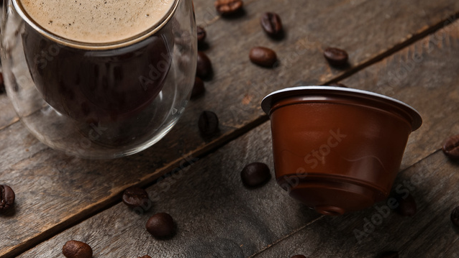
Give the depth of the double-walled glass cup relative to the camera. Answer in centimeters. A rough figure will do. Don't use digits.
Thirty-one centimetres.

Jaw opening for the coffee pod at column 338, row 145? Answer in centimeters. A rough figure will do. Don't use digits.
Four centimetres.

